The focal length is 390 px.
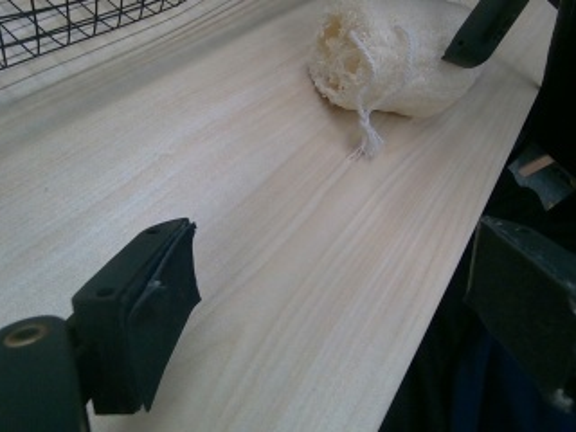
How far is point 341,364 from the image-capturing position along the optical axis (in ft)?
0.543

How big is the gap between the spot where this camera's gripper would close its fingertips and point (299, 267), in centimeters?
6.7

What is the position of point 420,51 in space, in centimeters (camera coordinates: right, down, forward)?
(6.6, -8.2, 19.3)

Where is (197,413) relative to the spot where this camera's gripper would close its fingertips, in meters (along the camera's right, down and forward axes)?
(-0.044, 0.062, 0.024)

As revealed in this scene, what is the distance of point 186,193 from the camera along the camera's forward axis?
0.172 meters

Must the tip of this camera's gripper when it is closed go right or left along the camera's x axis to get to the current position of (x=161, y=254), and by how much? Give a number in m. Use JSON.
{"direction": "left", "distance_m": 0.039}

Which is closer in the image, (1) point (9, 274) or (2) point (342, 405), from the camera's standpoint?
(1) point (9, 274)

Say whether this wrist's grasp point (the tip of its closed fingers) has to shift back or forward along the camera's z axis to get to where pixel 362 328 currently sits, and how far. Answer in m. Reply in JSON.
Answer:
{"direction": "forward", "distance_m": 0.064}

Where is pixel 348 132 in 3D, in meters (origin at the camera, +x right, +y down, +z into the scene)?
(0.036, -0.049, 0.229)

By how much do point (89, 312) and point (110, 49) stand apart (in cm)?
16.4

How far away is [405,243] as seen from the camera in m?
0.210

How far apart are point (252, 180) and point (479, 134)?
0.630 feet

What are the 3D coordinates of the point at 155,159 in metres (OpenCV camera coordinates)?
(-0.058, -0.025, 0.173)

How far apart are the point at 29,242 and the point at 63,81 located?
0.075 m

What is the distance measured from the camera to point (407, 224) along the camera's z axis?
0.711 feet

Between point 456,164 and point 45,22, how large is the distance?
0.243 m

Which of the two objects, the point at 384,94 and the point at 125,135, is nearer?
the point at 125,135

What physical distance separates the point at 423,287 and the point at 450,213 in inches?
2.31

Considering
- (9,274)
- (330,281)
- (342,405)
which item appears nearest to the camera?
(9,274)

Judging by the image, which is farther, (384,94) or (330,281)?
(384,94)

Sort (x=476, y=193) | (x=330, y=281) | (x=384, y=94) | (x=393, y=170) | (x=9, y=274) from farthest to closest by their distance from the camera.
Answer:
(x=476, y=193), (x=393, y=170), (x=384, y=94), (x=330, y=281), (x=9, y=274)

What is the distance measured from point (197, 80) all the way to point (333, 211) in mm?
97

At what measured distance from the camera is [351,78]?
202 millimetres

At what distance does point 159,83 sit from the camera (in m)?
0.191

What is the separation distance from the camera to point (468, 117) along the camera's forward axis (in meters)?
0.290

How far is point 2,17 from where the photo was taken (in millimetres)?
159

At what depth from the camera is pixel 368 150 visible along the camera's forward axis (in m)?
0.230
